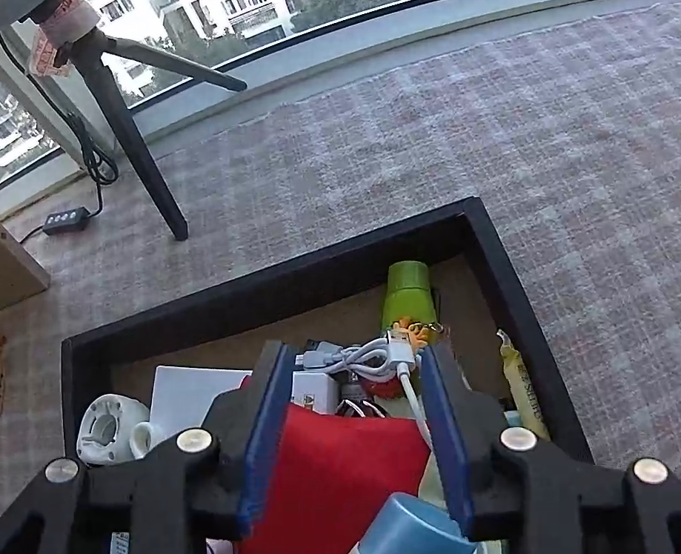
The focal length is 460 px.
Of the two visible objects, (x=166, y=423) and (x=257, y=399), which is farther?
(x=166, y=423)

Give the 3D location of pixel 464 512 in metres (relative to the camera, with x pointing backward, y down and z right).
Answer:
(-0.067, 0.040, 0.020)

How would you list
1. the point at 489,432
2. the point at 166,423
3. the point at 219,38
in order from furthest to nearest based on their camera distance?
the point at 219,38, the point at 166,423, the point at 489,432

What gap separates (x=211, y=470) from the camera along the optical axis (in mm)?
74

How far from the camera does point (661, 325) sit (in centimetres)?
25.5

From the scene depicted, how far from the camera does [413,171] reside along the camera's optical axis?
14.00 inches

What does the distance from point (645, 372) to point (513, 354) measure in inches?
4.17

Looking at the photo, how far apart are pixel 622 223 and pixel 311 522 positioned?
289mm

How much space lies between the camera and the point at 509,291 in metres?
0.248

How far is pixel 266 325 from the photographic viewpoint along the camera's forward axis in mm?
325

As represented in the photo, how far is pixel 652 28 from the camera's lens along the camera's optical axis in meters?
0.364

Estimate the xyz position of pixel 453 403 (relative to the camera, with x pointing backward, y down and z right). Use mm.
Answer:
(-91, 27, 23)

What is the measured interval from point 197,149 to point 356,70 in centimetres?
17.8

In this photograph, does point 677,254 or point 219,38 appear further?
point 219,38

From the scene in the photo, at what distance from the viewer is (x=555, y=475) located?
6.7 cm

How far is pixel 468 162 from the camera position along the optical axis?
347 mm

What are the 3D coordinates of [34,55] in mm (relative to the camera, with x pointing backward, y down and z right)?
(-256, -159, -235)

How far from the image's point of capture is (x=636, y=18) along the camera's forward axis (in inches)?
14.71

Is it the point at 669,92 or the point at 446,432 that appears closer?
the point at 446,432

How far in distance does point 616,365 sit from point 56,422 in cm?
44.5

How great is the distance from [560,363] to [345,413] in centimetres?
14.0

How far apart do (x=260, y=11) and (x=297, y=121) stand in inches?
5.67

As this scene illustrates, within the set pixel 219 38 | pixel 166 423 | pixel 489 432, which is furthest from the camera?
pixel 219 38
